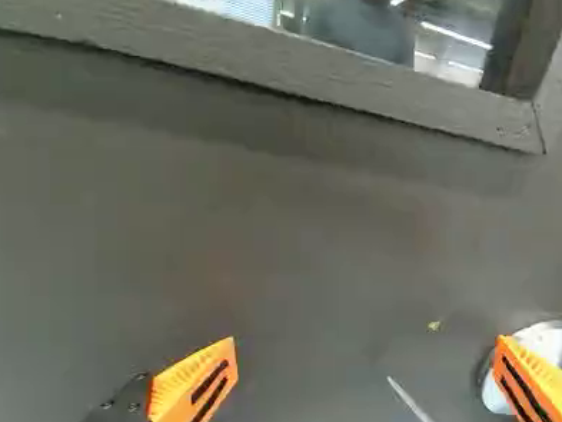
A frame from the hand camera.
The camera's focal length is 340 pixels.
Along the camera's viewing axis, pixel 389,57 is 158mm out.
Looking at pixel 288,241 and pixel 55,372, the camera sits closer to pixel 288,241.
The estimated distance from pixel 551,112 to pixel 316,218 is 121mm.
